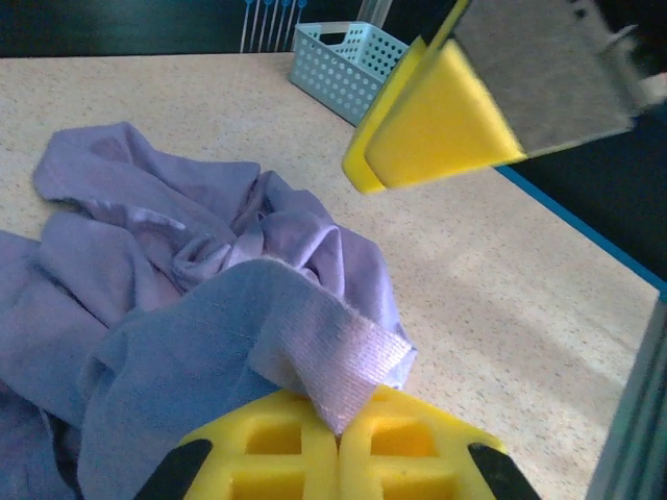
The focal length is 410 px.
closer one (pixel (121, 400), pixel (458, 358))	pixel (121, 400)
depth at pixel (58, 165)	34.4 centimeters
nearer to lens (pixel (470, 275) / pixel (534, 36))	pixel (534, 36)
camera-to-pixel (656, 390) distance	42.3 centimeters
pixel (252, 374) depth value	8.9 centimeters
